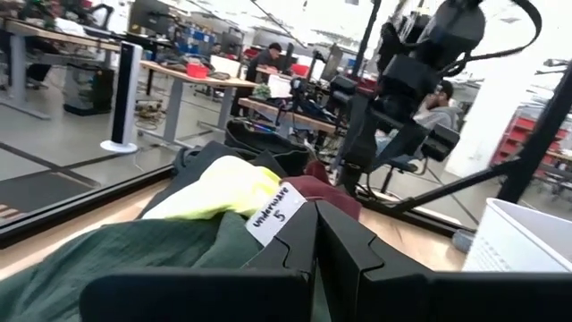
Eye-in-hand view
Operator: What left-right shift would put the TCP in line with the yellow garment @ [235, 187] in centimetres?
Robot: left: 6.1
Operator: How far to go forward till I'm level with the yellow garment @ [235, 187] in centimetres? Digits only.
Robot: 15.7
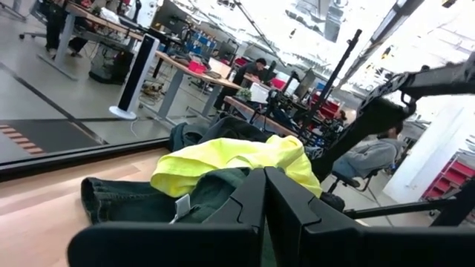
Operator: What left-right shift would put the TCP in line with the dark green garment @ [117, 200] in centimetres?
Robot: left: 19.3
Operator: How far to go forward till I'm level with the dark green garment @ [117, 200] in centimetres? Digits only.
Robot: 20.7
